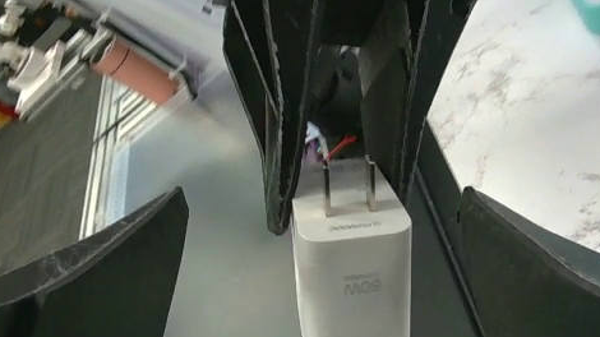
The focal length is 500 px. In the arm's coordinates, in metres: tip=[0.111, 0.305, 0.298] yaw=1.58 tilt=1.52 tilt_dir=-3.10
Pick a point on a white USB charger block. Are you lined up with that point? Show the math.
White USB charger block: pixel (351, 221)
Going straight down, the gripper lands at: (321, 202)
Error right in the image ≈ 0.010 m
Error up in the image ≈ -0.010 m
Image right, in the arm's axes = (cos(yaw), sin(yaw)) = (cos(1.58), sin(1.58)) = (-0.009, 1.000)
Image up, in the arm's axes = (-sin(yaw), cos(yaw)) = (-1.000, -0.009)
Move = error right × image right + error up × image up = 0.010 × (-0.009, 1.000) + (-0.010) × (-1.000, -0.009) = (0.010, 0.010) m
New position = tip + move = (0.111, 0.305) + (0.010, 0.010) = (0.121, 0.315) m
Length of the move = √(0.010² + 0.010²) = 0.014 m
Lined up (within 0.02 m)? 0.014 < 0.02, so yes
